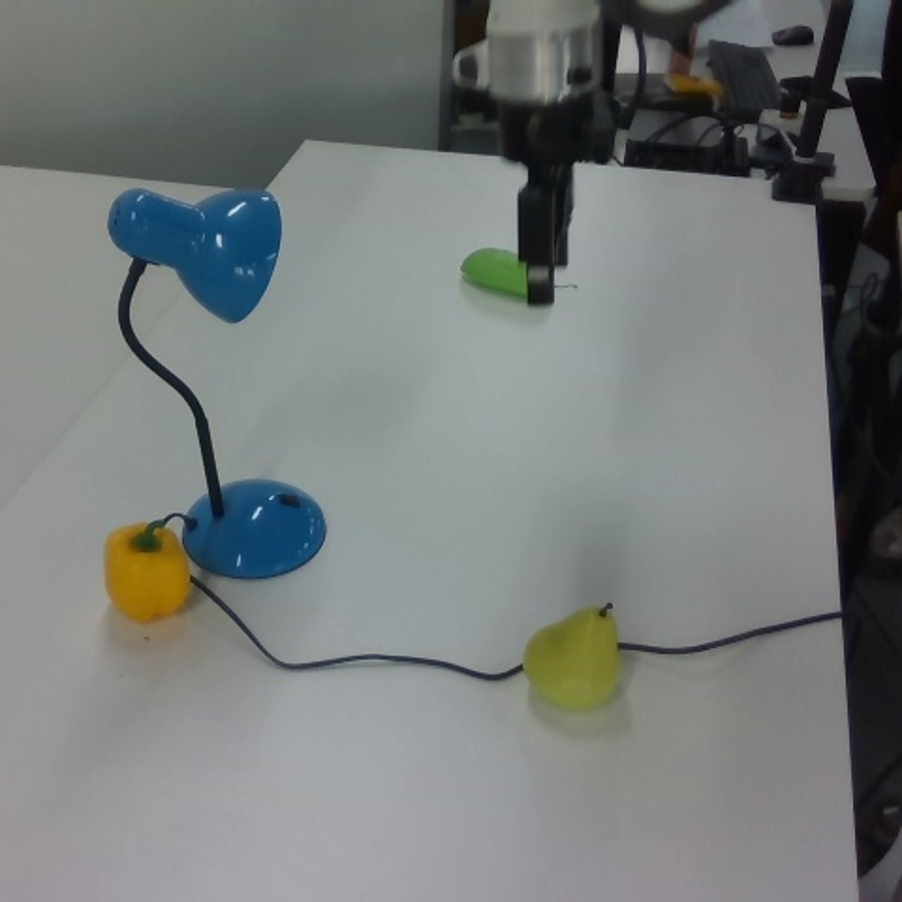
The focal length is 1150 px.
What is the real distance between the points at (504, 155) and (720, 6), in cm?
21.3
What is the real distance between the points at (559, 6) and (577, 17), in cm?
1.7
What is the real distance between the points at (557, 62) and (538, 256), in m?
0.146
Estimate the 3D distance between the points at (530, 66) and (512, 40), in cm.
2.4
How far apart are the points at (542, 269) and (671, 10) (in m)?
0.232
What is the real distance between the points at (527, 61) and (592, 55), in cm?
5.2
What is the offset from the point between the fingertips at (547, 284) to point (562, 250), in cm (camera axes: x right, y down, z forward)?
1.9, -3.4, 2.6
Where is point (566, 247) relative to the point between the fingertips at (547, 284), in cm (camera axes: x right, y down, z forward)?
2.2, -3.7, 2.3
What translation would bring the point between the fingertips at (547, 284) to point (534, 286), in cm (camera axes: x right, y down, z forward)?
-2.2, 0.9, -5.4
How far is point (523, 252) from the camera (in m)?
0.914
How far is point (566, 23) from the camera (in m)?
0.855
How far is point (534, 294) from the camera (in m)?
0.947
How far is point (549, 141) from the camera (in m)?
0.901
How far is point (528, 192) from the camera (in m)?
0.898
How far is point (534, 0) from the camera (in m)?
0.850
